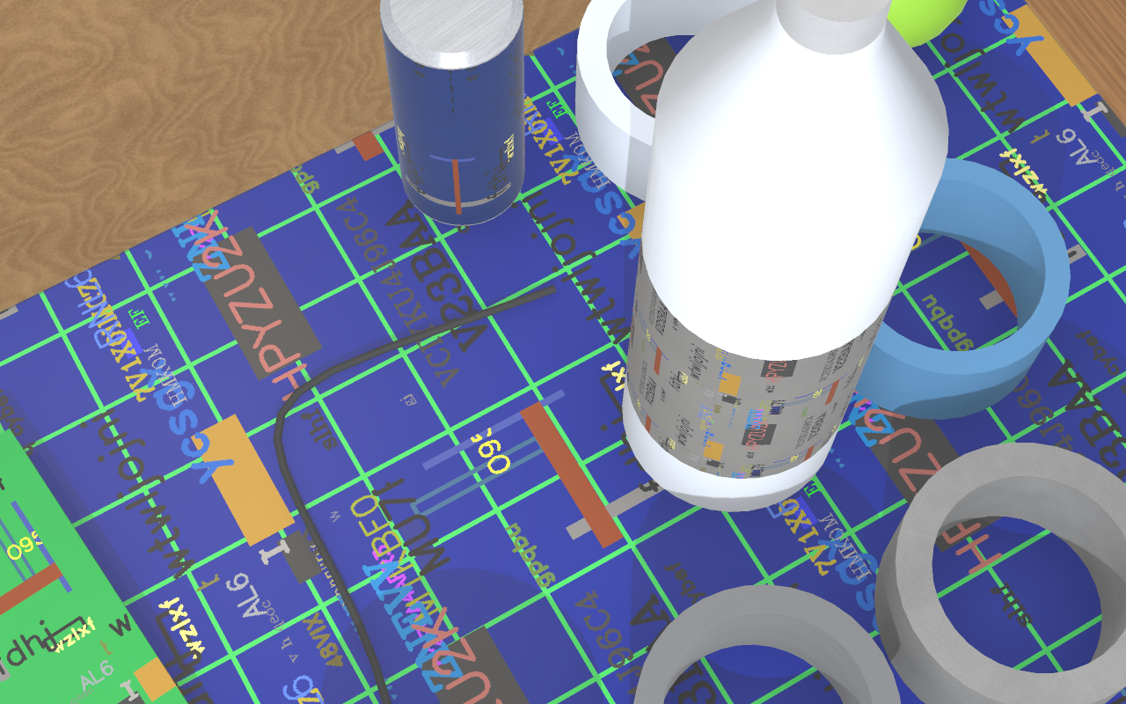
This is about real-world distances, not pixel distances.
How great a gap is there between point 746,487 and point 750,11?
0.249 metres

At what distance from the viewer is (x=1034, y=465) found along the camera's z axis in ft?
2.398

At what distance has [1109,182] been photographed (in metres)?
0.834

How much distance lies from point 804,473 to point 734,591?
2.73 inches

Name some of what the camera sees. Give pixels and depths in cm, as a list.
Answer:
- bottle (773, 241): 55.7 cm
- can (457, 104): 72.5 cm

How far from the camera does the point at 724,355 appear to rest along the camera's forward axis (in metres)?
0.634

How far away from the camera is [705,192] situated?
55.9 centimetres

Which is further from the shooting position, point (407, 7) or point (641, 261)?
point (407, 7)

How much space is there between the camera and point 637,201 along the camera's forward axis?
82.7 centimetres

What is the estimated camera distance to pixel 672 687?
74.4 cm

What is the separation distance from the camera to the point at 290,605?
755mm

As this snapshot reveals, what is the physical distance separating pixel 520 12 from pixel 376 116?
73.4 cm

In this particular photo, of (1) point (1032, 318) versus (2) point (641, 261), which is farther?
(1) point (1032, 318)

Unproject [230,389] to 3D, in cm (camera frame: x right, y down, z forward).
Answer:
(-13.6, 1.5, 79.0)

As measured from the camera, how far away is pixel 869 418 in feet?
2.589

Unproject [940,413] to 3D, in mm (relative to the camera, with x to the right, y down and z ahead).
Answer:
(154, 25, 783)

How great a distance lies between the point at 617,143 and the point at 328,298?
0.137 metres

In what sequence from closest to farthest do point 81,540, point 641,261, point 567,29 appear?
point 641,261 < point 81,540 < point 567,29
